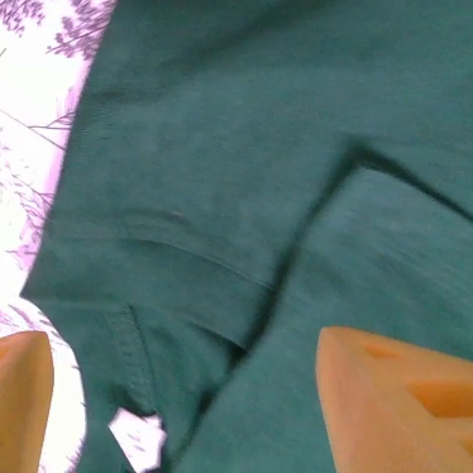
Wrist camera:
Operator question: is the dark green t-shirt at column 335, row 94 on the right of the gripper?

Yes

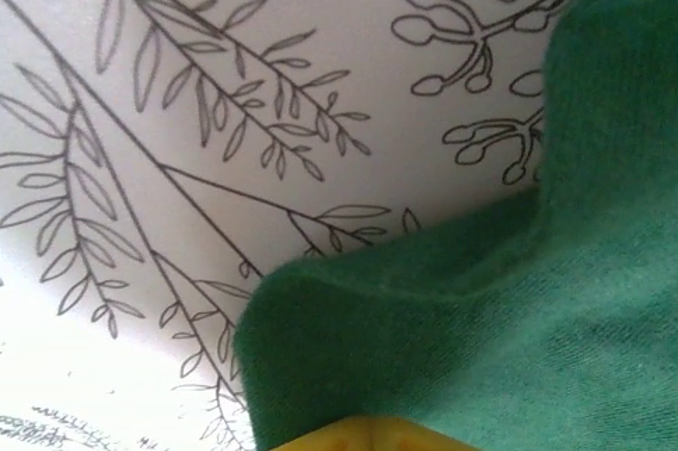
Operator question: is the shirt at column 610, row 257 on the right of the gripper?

Yes

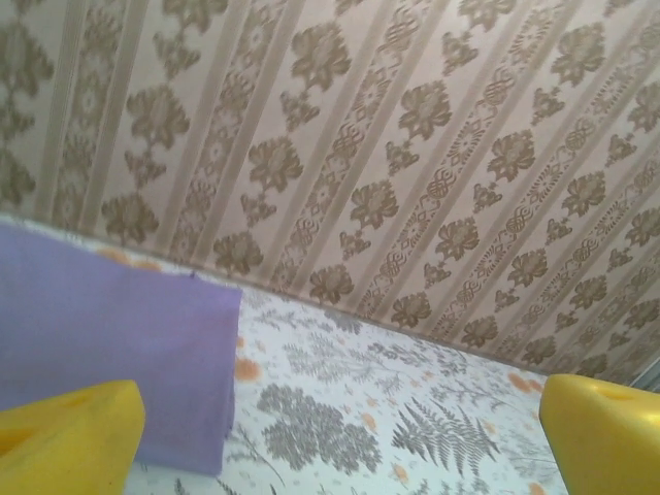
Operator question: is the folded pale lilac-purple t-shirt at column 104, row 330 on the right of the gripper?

No

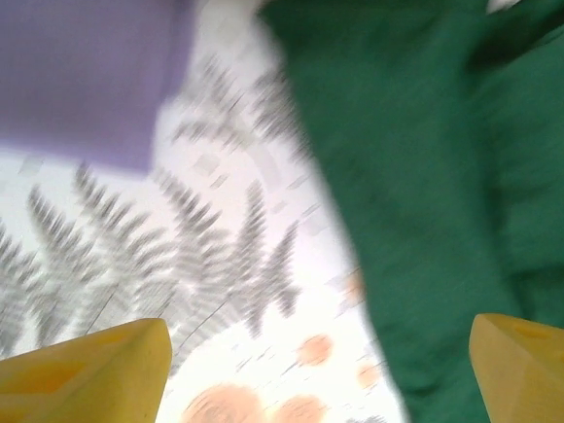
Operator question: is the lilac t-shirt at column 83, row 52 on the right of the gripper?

No

